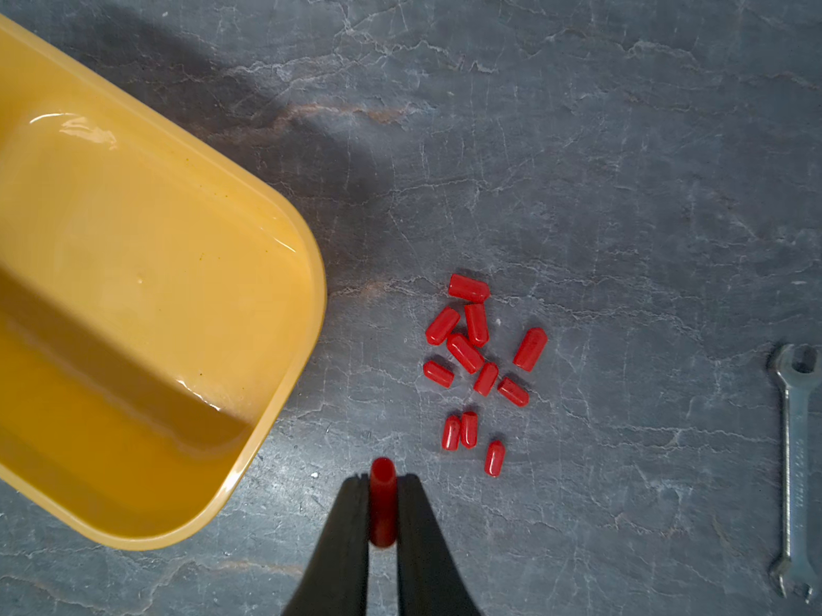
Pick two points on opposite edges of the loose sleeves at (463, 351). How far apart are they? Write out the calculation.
True span ≈ 2.5 cm
Edge pixels: (451, 336), (479, 369)
Span in pixels = √((479 - 451)² + (369 - 336)²) = 43 px
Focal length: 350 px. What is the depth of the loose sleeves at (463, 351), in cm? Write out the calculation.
Depth = focal length · true span / span in pixels = 350 · 2.5 / 43 = 20.3 cm
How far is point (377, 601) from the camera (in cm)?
21.3
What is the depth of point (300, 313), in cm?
21.2
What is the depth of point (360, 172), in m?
0.22
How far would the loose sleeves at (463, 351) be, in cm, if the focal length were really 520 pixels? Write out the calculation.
Depth = focal length · true span / span in pixels = 520 · 2.5 / 43 = 30.2 cm
